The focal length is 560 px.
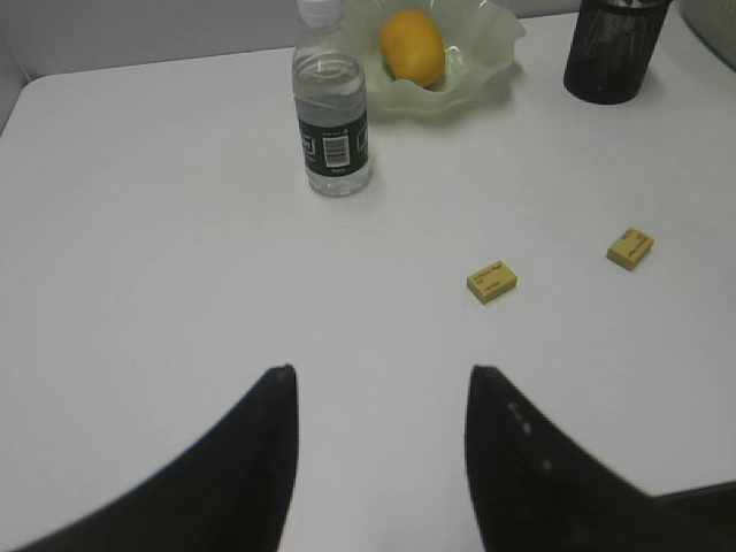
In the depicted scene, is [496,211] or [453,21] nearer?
[496,211]

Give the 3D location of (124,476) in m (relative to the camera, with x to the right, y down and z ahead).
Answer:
(-0.149, 0.137, 0.350)

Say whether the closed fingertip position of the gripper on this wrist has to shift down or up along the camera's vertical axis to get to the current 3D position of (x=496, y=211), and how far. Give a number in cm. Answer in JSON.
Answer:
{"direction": "up", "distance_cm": 6.8}

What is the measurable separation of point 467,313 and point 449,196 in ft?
0.421

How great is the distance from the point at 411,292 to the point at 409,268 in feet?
0.080

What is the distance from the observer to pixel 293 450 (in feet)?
0.375

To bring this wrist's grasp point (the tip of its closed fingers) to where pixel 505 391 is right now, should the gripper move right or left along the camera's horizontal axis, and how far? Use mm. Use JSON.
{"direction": "right", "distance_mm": 23}

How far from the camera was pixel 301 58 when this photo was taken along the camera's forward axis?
431mm

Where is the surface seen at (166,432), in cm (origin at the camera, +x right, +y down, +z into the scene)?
(-13.0, 11.6, 36.8)

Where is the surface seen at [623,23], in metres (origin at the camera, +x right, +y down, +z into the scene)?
(0.240, -0.215, 0.535)

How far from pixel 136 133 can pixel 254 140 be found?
0.126 metres

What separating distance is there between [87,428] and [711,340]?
0.425 m

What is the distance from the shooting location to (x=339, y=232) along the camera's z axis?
18.90 inches

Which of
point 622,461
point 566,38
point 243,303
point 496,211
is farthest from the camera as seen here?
point 566,38

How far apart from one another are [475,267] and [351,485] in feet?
0.634

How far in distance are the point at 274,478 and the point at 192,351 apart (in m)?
0.331

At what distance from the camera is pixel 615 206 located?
19.12 inches

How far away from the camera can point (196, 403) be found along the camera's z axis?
38.1 cm

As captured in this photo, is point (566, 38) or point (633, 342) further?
point (566, 38)

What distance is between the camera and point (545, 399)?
37.1 cm

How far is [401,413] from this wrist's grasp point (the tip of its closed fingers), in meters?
0.259

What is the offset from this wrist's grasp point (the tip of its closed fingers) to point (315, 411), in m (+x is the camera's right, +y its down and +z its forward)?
(-0.037, 0.072, 0.252)

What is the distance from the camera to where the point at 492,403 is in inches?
3.90

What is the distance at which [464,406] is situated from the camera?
370 mm

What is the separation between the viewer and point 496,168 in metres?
0.526

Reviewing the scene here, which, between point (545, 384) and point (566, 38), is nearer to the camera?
point (545, 384)

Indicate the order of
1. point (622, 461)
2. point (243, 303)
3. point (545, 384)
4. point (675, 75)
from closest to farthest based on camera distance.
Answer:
point (622, 461)
point (545, 384)
point (243, 303)
point (675, 75)
